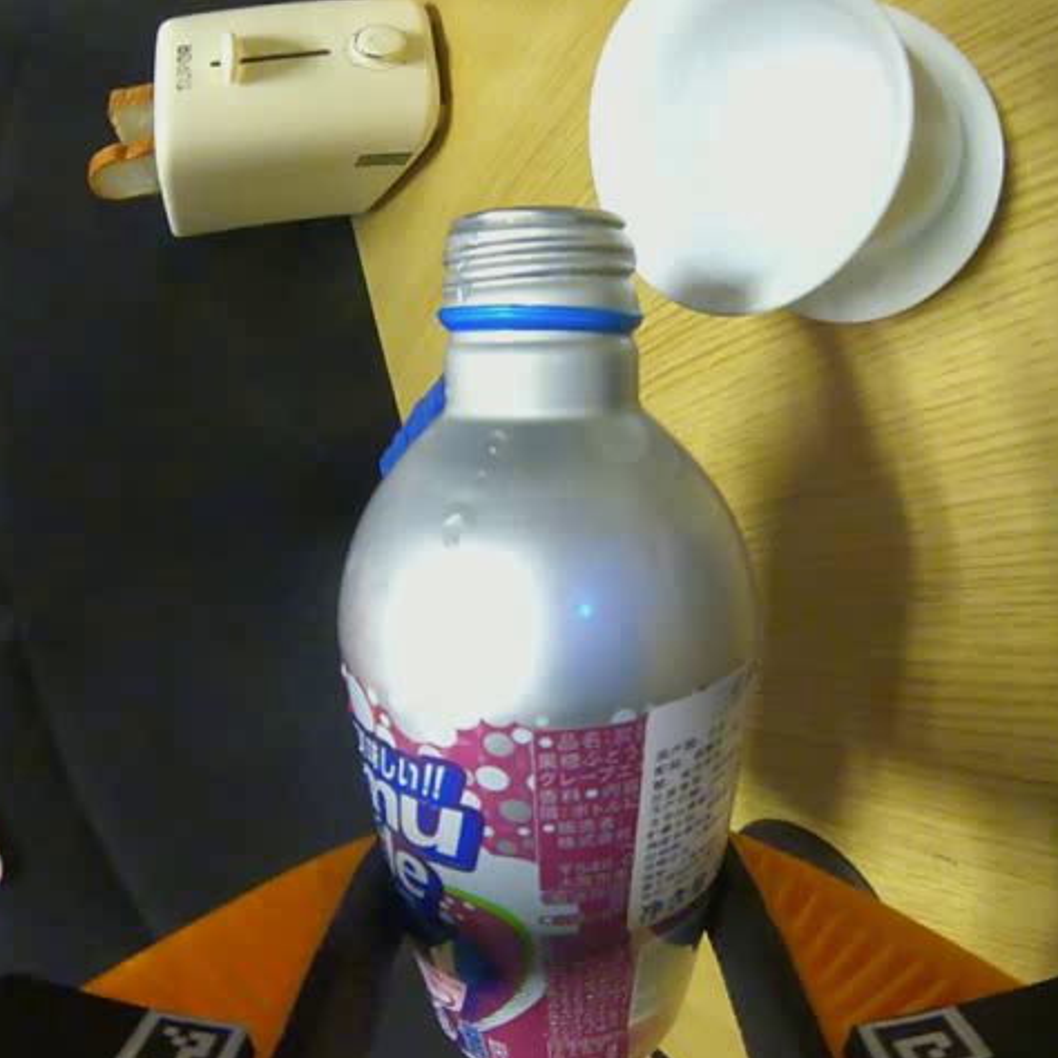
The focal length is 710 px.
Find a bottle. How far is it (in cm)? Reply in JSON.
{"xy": [543, 581], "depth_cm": 8.2}
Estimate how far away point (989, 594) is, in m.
0.14
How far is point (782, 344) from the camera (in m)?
0.17
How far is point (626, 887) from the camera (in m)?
0.10
